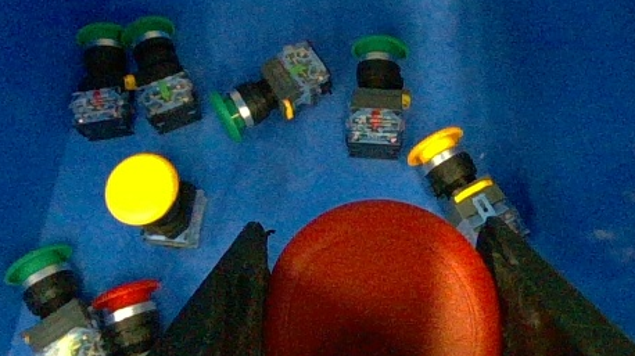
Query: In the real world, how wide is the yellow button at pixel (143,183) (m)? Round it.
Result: About 0.04 m.
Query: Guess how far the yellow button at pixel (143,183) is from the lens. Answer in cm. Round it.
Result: 29 cm from the camera.
